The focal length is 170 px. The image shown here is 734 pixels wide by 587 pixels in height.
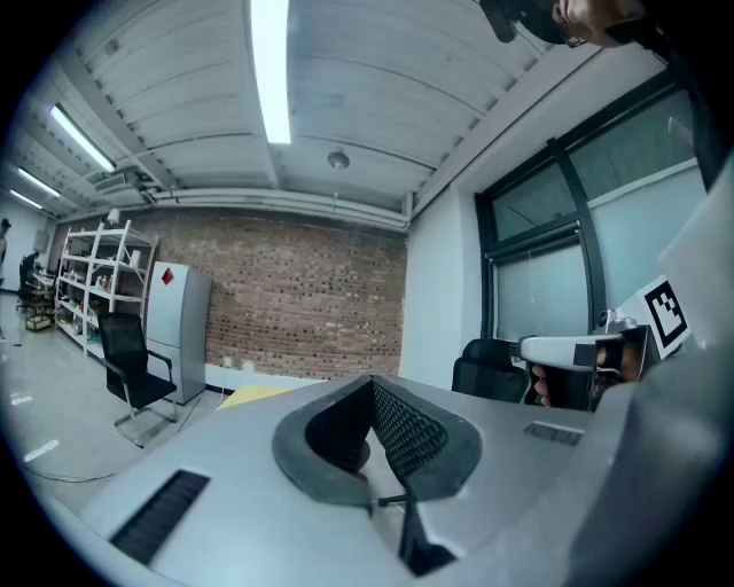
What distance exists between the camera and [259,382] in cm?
178.1

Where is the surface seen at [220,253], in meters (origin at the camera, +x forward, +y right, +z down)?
(1.807, -1.897, -0.478)

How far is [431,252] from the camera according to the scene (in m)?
1.854

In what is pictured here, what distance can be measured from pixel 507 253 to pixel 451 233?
0.555 metres

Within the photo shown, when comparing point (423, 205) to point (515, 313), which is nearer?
point (515, 313)

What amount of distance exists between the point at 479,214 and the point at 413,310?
51.62 inches

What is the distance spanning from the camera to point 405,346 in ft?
7.147

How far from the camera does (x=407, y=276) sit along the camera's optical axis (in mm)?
2388

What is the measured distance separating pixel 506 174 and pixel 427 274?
131.4 centimetres

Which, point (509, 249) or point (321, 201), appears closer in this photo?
point (509, 249)

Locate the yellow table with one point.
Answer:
(255,396)

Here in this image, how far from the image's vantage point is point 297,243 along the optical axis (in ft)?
6.860

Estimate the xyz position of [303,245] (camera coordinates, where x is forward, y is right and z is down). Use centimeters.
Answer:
(210.7, -83.3, -58.1)

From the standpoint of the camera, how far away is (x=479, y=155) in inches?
42.99

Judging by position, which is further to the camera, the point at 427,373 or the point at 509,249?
the point at 427,373

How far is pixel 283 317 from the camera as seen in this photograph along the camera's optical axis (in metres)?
1.957

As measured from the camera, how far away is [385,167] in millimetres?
1679

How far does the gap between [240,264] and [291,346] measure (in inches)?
48.17
